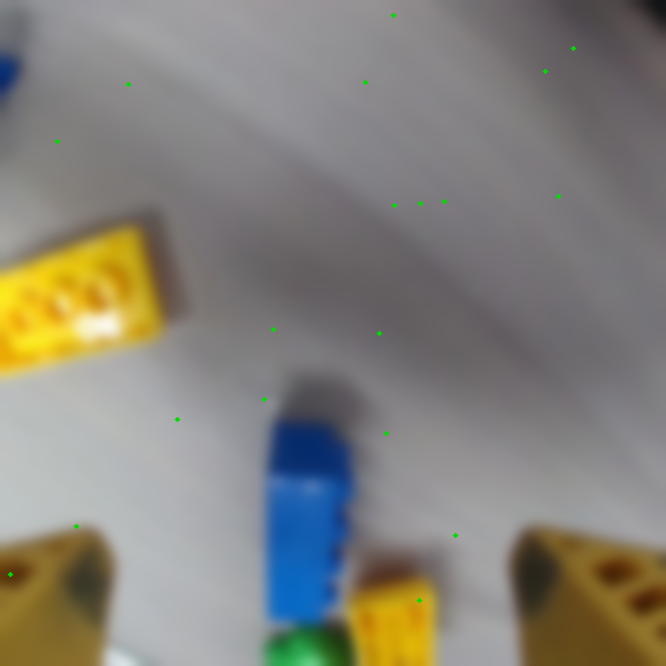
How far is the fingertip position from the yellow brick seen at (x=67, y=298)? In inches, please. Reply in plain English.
4.0 inches away.

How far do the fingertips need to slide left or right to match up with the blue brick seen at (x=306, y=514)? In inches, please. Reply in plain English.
I'd say 0.2 inches left.

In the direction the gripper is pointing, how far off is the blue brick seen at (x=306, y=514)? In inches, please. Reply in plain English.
1.0 inches from the fingertips.

